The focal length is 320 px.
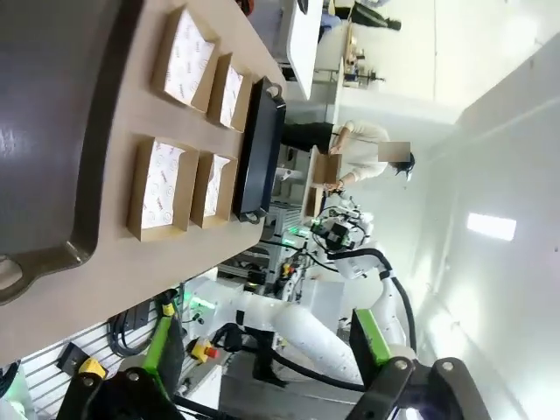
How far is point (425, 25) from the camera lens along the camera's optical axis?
3.698 m

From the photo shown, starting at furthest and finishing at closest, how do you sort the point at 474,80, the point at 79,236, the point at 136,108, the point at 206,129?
the point at 474,80
the point at 206,129
the point at 136,108
the point at 79,236

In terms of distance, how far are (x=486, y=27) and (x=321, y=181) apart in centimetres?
369.0

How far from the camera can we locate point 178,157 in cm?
51.0

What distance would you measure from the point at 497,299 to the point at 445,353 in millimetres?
999

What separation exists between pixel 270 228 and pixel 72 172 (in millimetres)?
2454

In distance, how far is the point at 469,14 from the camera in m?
3.322

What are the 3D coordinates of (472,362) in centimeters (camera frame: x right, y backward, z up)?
(175.0, -221.9, -129.6)

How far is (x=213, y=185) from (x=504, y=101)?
3.252m

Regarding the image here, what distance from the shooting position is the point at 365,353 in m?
0.113

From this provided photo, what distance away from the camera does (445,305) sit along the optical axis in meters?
3.139

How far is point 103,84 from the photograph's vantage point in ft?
0.981

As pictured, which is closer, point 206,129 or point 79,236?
point 79,236

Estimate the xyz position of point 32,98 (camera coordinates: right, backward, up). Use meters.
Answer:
(-0.228, -0.222, 0.111)

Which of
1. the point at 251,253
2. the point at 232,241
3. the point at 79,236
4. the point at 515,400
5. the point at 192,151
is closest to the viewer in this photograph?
the point at 79,236

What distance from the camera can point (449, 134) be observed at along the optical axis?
12.908 feet

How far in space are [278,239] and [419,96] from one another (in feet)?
9.919

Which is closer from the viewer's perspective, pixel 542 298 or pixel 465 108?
pixel 542 298

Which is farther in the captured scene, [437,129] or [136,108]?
[437,129]

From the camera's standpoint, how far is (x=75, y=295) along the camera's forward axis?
329 millimetres

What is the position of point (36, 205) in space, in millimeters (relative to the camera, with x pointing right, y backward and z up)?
(-238, -255, 11)

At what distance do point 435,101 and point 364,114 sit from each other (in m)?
1.052

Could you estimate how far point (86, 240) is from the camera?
317 millimetres
